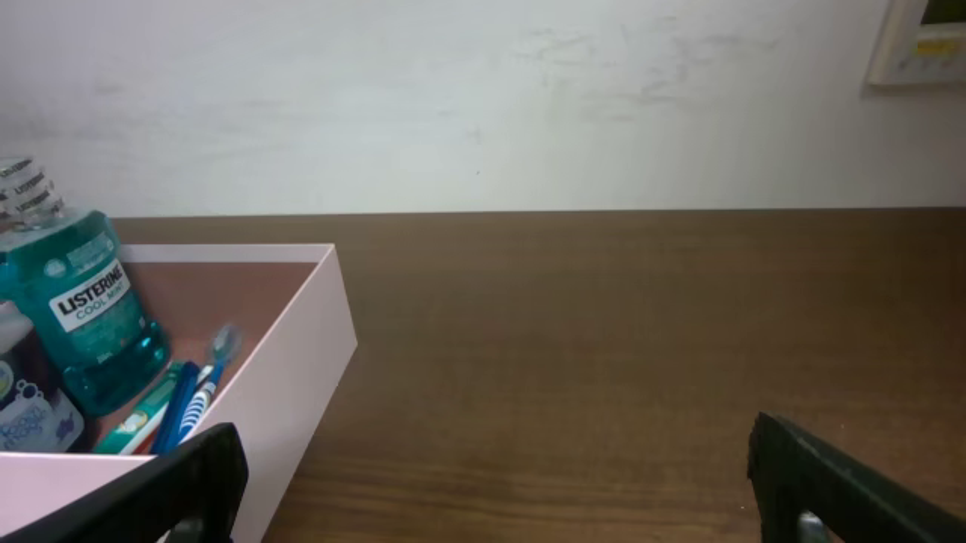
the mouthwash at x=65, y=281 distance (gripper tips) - 336 millimetres
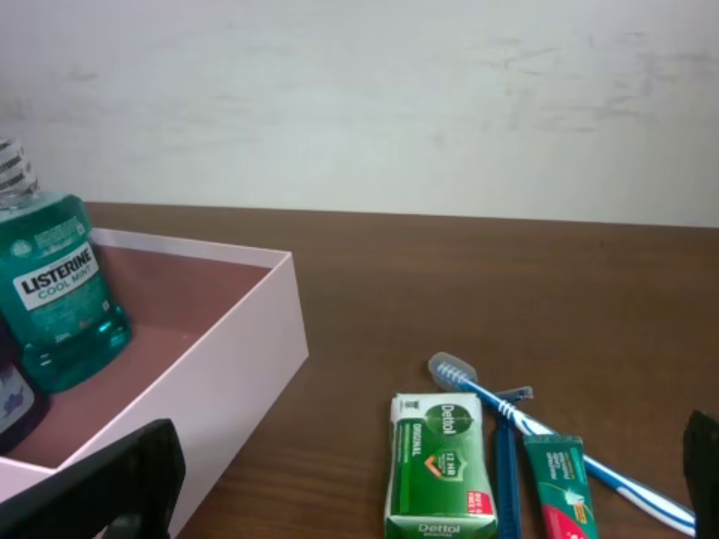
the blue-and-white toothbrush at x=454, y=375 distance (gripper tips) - 241 millimetres
